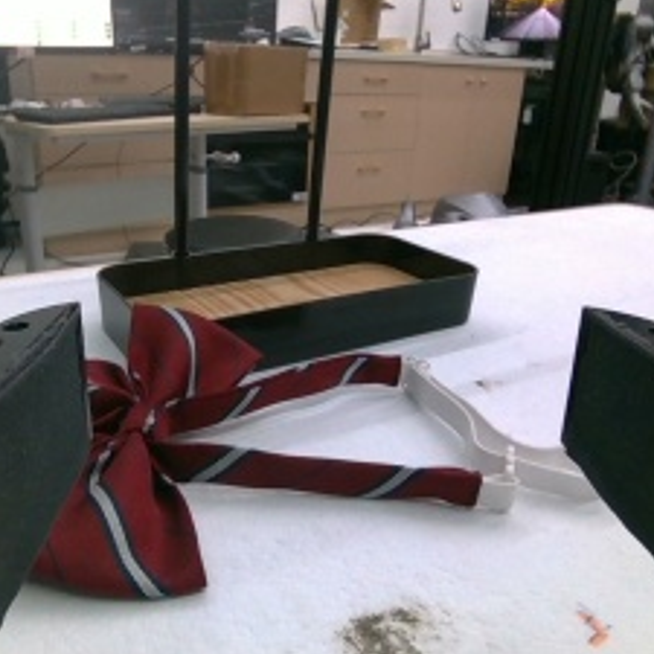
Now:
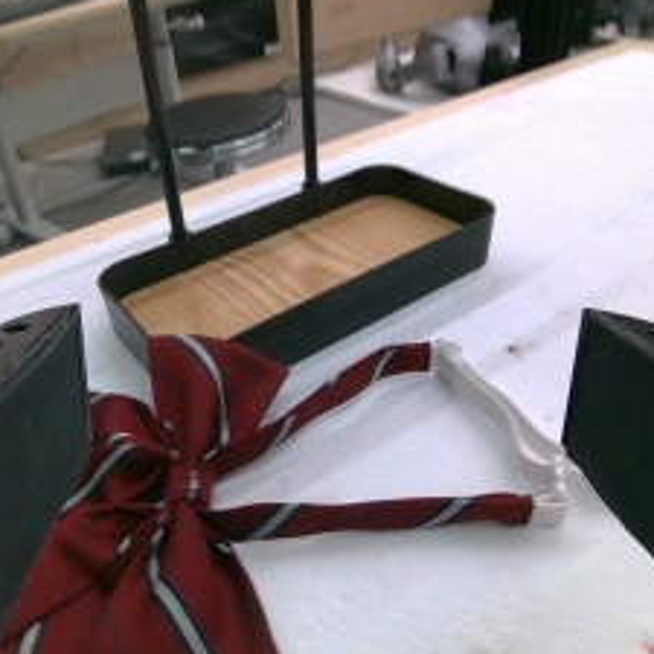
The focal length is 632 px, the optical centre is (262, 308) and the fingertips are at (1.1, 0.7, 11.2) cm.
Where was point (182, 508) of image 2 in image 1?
[134, 437]
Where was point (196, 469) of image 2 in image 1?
[154, 409]
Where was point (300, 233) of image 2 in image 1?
[294, 278]
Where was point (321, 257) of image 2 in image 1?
[309, 295]
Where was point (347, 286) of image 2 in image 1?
[328, 304]
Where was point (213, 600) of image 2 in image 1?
[148, 515]
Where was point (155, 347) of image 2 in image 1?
[138, 313]
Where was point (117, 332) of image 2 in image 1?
[108, 329]
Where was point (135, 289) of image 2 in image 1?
[131, 294]
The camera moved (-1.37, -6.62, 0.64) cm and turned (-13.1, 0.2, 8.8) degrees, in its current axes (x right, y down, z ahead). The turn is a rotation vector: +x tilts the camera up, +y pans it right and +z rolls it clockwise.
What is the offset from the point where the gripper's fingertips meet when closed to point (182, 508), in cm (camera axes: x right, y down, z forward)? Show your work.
Match in image 1: (134, 437)
Lens distortion: small
With the camera's turn undone = (134, 437) rotated by (13.1, -0.2, -8.8) degrees = (145, 309)
Parallax in y = 309 − 508 = -199 px
Pixels from centre = 309 − 308 = 1 px
Depth = (focal length × move down − pixels from centre × move ahead) / parallax = (632 × (-6.62) − 1 × 0.64) / (-199) = (-4183.84 − 0.64) / (-199) = -4184.48 / (-199) = 21.0 cm
Right of the camera = (x − centre x) × depth / focal length = (182 − 262) × 21.0 / 632 = -2.7 cm
Down from the camera = (y − centre y) × depth / focal length = (508 − 308) × 21.0 / 632 = 6.6 cm
Offset = (right, down, depth) − fingertips = (-2.7, 6.6, 21.0) − (1.1, 0.7, 11.2) = (-3.8, 5.9, 9.8) cm
Between the fingers? no
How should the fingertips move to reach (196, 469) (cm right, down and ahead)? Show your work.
Match in image 1: (154, 409)
Lens distortion: small
With the camera's turn undone = (154, 409) rotated by (13.1, -0.2, -8.8) degrees = (159, 279)
Parallax in y = 279 − 469 = -190 px
Pixels from centre = 279 − 308 = -29 px
Depth = (focal length × move down − pixels from centre × move ahead) / parallax = (632 × (-6.62) − (-29) × 0.64) / (-190) = (-4183.84 − (-18.56)) / (-190) = -4165.28 / (-190) = 21.9 cm
Right of the camera = (x − centre x) × depth / focal length = (196 − 262) × 21.9 / 632 = -2.3 cm
Down from the camera = (y − centre y) × depth / focal length = (469 − 308) × 21.9 / 632 = 5.6 cm
Offset = (right, down, depth) − fingertips = (-2.3, 5.6, 21.9) − (1.1, 0.7, 11.2) = (-3.4, 4.9, 10.7) cm
Between the fingers? no
